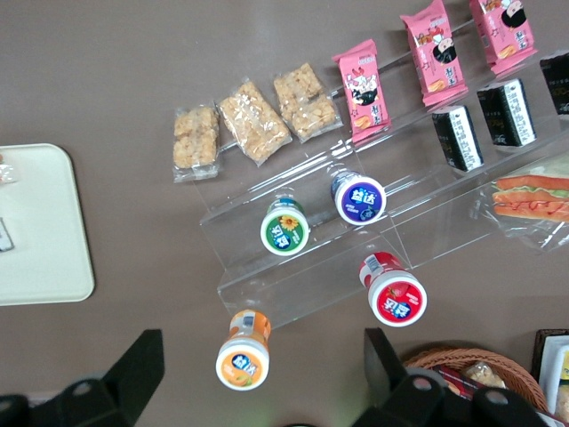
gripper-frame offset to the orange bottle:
Left: 1.4in, then down: 4.3in, then forward: 7.1in.
